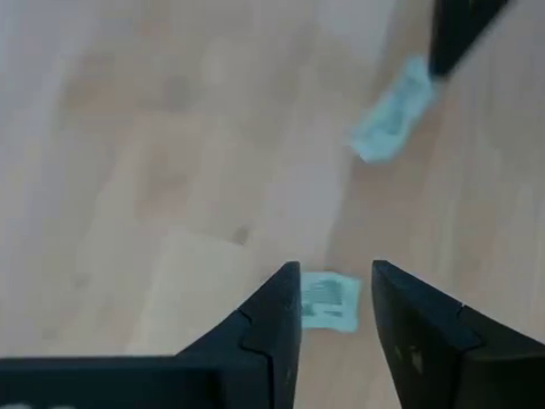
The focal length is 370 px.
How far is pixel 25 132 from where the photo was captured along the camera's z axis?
23.4cm

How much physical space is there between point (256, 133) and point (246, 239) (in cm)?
6.5

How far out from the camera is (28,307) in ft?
0.708

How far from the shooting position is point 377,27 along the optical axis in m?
0.238

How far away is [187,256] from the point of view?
0.217 meters

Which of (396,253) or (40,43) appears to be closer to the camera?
(396,253)

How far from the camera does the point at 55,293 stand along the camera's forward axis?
0.216 meters

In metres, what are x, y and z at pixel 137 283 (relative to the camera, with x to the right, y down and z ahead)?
(-0.077, 0.045, 0.215)

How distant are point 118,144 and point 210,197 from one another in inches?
2.58

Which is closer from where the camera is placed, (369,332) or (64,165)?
(369,332)

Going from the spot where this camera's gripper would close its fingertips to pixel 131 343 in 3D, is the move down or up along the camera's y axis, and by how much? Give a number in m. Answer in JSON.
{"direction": "down", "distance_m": 0.058}

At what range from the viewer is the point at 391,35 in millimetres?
237

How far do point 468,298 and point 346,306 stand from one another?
7.3 cm

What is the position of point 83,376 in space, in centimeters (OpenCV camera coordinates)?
(-1.8, 1.6, 3.6)

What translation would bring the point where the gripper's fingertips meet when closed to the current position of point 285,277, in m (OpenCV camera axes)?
(-0.015, -0.002, -0.016)

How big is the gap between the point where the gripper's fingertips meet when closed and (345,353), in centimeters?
11.8

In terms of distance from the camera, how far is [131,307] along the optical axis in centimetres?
21.3

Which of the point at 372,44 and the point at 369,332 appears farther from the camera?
the point at 372,44

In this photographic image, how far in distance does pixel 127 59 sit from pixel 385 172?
0.177 meters

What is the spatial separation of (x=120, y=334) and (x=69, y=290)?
39 mm

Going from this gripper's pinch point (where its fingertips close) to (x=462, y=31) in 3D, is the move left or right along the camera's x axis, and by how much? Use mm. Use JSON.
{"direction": "right", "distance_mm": 65}

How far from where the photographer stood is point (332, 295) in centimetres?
20.7

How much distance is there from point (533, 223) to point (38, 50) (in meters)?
0.328

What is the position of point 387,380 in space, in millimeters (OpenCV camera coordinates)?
(65, 99, 201)

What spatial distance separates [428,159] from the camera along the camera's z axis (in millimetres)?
222
